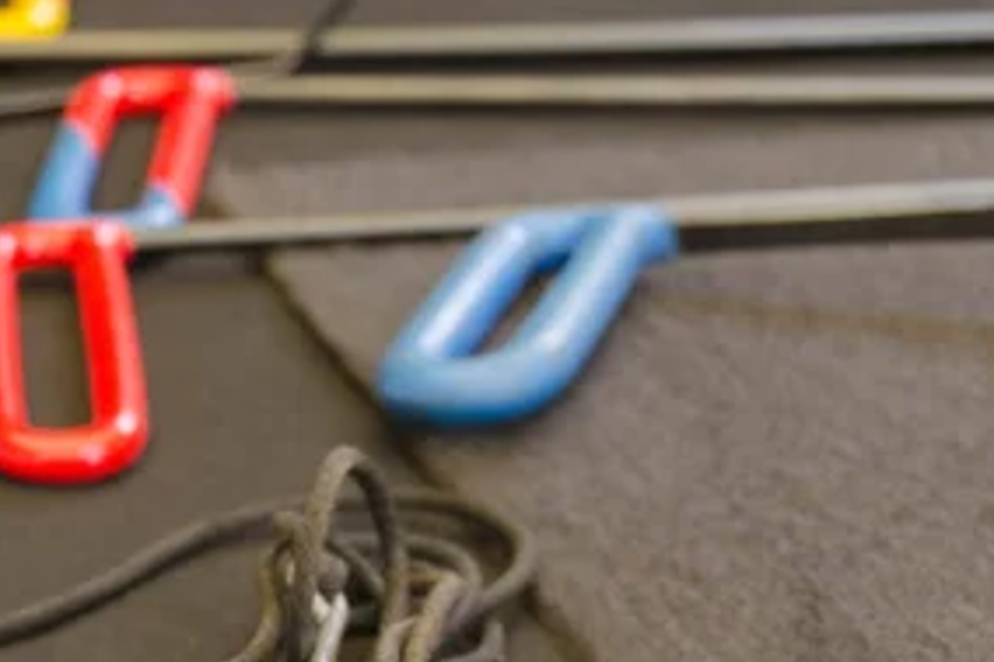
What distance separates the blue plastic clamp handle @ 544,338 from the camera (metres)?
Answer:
0.654
